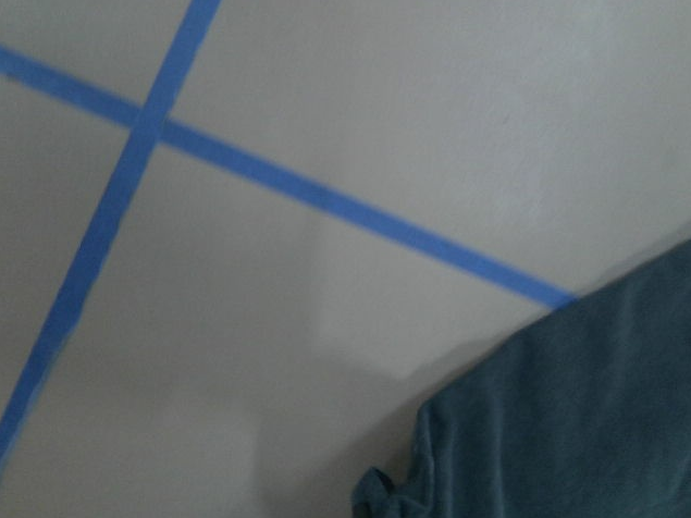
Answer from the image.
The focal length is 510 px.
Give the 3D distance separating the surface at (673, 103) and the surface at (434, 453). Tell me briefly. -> The distance separating the surface at (673, 103) and the surface at (434, 453) is roughly 208 millimeters.
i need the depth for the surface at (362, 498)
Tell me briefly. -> Measured from the camera, the surface at (362, 498) is 193 millimeters away.
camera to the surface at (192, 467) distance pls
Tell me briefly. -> The depth of the surface at (192, 467) is 181 millimeters.
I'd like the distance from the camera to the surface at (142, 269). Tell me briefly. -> Measured from the camera, the surface at (142, 269) is 184 millimeters away.
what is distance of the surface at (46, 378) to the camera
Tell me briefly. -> Looking through the camera, the surface at (46, 378) is about 173 millimeters away.
